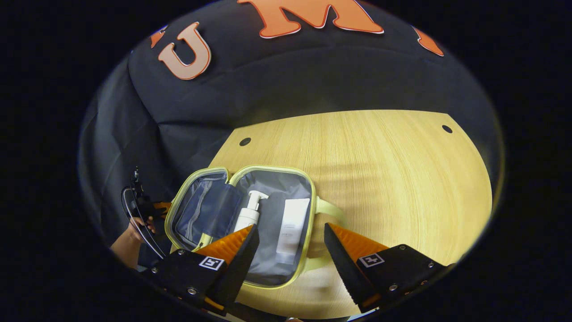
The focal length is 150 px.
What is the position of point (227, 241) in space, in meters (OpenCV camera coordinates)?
(-0.054, 0.078, 0.105)

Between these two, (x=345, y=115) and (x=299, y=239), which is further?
(x=345, y=115)

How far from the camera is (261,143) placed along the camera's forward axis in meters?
0.55

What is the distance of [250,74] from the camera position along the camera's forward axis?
39.8 centimetres

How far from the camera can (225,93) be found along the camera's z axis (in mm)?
474

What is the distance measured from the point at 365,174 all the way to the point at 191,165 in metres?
0.92

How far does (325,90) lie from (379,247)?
20.14 inches

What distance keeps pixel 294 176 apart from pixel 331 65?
1.306 feet

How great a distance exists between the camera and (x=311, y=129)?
518 millimetres

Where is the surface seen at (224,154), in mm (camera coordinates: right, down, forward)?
(-276, -49, 586)

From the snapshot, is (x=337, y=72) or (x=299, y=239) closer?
(x=299, y=239)

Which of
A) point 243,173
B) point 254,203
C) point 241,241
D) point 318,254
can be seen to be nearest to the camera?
point 241,241

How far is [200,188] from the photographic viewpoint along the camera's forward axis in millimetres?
414

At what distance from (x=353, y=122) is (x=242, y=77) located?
1.461ft

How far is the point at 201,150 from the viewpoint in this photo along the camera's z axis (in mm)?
734

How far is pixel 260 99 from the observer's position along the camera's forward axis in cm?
50.0

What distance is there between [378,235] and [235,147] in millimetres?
614

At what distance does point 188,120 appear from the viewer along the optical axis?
0.59 metres

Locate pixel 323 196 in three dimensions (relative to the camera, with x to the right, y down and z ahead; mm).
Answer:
(84, 85, 330)

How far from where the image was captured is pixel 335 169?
0.37 meters

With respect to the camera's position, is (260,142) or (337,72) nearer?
(337,72)

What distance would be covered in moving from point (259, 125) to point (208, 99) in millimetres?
285

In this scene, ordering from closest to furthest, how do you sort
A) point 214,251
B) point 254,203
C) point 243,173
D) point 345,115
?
point 214,251, point 254,203, point 243,173, point 345,115
